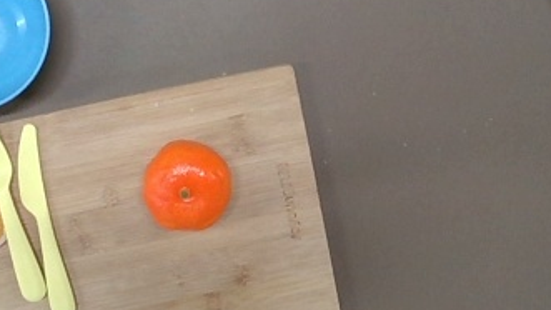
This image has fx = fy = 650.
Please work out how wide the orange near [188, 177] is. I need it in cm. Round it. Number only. 7
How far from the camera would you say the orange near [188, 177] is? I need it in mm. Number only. 506
